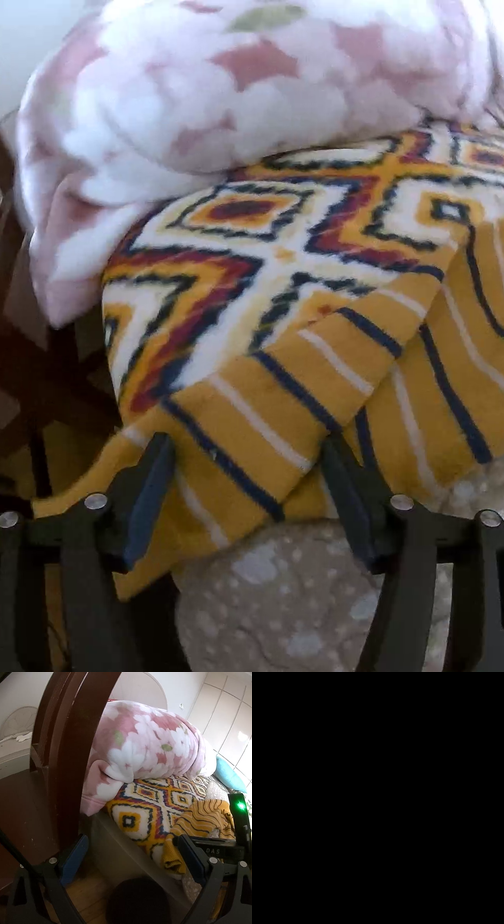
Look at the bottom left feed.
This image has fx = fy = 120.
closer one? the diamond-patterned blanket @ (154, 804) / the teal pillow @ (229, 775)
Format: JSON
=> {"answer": "diamond-patterned blanket"}
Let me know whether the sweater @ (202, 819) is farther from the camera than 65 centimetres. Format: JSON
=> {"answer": false}
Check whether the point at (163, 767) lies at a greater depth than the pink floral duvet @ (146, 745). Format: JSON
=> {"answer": true}
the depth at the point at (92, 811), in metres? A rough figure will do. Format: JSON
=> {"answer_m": 0.25}
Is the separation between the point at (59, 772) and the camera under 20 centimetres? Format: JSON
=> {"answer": true}
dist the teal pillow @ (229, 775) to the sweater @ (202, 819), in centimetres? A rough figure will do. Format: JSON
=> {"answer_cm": 72}
